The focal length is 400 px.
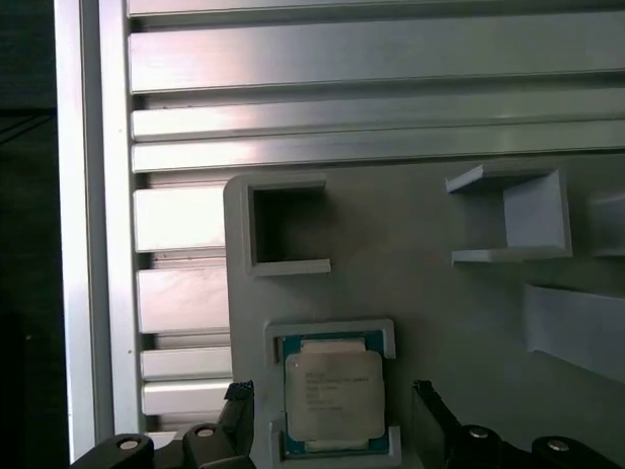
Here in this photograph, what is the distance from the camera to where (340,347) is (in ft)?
0.577

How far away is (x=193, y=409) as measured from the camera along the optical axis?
19.4 centimetres

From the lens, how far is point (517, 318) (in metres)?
0.192

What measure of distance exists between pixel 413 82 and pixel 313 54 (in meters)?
0.053

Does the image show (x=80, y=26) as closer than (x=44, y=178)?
Yes

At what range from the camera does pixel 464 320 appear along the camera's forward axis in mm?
191

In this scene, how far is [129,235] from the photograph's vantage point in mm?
198

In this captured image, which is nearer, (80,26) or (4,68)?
(80,26)

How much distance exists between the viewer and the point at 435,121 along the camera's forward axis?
20.3 centimetres

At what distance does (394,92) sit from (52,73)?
1.188m

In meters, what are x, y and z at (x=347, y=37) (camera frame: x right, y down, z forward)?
(0.018, -0.099, 0.203)

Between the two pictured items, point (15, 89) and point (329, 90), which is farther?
point (15, 89)

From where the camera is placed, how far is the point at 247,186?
15.5cm

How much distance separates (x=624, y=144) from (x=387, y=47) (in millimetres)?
129

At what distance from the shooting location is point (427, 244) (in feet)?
0.633

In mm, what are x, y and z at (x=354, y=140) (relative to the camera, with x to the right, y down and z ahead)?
(21, -47, 201)

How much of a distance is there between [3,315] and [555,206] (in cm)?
125.8

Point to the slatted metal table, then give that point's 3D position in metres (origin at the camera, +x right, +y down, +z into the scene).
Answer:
(390, 82), at (0.039, -0.077, 0.204)
